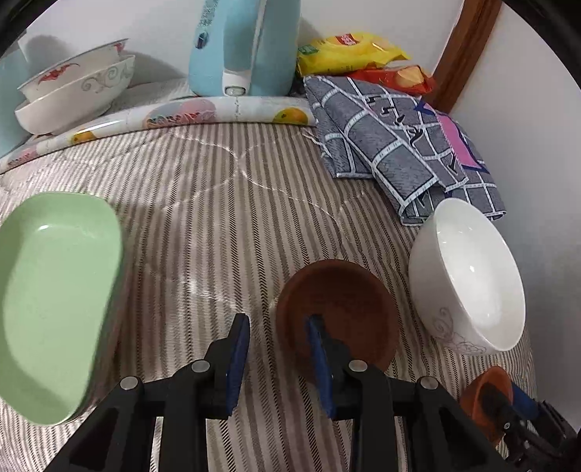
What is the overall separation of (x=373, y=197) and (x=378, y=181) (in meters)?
0.033

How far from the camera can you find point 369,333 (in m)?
0.123

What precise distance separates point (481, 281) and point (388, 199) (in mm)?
120

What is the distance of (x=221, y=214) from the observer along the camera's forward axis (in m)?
0.170

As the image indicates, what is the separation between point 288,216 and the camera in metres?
0.182

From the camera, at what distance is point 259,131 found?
0.240 meters

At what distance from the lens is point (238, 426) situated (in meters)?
0.096

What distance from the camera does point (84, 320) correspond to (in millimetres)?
97

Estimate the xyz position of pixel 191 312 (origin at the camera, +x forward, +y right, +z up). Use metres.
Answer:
(0.127, -0.058, -0.044)

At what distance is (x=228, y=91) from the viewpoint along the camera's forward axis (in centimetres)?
23.2

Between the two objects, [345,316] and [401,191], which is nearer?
[345,316]

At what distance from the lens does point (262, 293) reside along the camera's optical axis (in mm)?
144

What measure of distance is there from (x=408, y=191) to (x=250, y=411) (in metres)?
0.179

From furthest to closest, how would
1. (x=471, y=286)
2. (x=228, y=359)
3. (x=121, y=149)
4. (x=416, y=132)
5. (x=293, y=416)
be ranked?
(x=416, y=132), (x=121, y=149), (x=471, y=286), (x=293, y=416), (x=228, y=359)

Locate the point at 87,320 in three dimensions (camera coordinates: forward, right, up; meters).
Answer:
(0.098, -0.120, -0.047)

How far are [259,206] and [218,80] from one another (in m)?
0.177

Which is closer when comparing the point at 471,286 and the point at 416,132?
the point at 471,286

